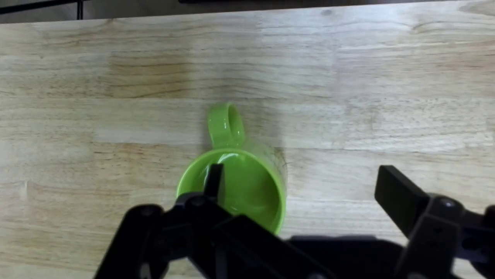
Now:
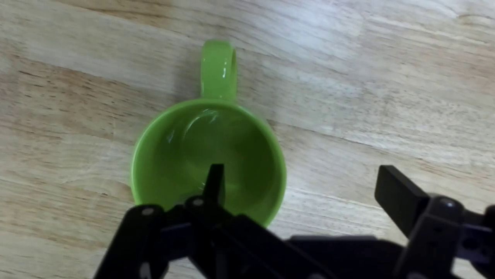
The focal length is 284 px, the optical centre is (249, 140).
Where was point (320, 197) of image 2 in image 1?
[336, 201]
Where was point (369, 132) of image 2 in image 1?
[364, 139]
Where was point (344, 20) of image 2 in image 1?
[318, 57]
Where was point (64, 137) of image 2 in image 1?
[131, 193]
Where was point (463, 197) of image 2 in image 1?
[468, 177]
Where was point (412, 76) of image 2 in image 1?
[387, 85]
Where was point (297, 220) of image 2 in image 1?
[322, 225]
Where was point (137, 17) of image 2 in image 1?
[165, 95]
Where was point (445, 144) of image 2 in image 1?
[435, 134]
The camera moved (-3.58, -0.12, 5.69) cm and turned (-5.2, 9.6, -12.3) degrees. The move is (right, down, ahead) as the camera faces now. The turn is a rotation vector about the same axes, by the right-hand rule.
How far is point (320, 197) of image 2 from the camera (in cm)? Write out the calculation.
In image 1: (336, 201)
Lens distortion: small
With the camera's turn undone = (336, 201) rotated by (5.2, -9.6, 12.3) degrees = (274, 184)
Parallax in x = 274 − 320 = -46 px
Pixels from centre = 274 − 249 = 25 px
Depth = (focal length × move right − pixels from centre × move ahead) ÷ parallax = (284 × (-3.58) − 25 × 5.69) ÷ (-46) = (-1016.72 − 142.25) ÷ (-46) = -1158.97 ÷ (-46) = 25.2 cm
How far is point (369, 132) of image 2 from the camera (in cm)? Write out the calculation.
In image 1: (364, 139)
Lens distortion: small
With the camera's turn undone = (364, 139) rotated by (5.2, -9.6, 12.3) degrees = (312, 132)
Parallax in x = 312 − 369 = -57 px
Pixels from centre = 312 − 249 = 63 px
Depth = (focal length × move right − pixels from centre × move ahead) ÷ parallax = (284 × (-3.58) − 63 × 5.69) ÷ (-57) = (-1016.72 − 358.47) ÷ (-57) = -1375.19 ÷ (-57) = 24.1 cm
